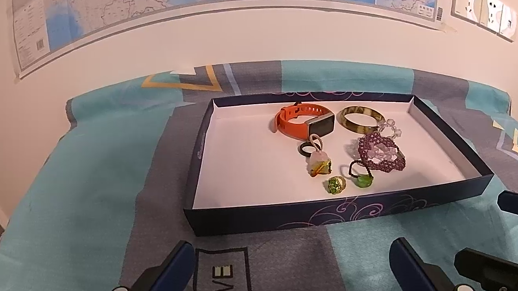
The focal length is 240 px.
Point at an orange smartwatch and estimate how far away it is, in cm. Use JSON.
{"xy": [321, 126], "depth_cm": 26.6}
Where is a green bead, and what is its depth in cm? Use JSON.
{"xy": [362, 181], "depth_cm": 21.4}
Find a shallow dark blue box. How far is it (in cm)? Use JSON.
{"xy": [209, 220], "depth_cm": 16.3}
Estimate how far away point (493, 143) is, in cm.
29.3
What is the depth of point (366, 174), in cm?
22.0
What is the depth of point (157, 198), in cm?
19.9
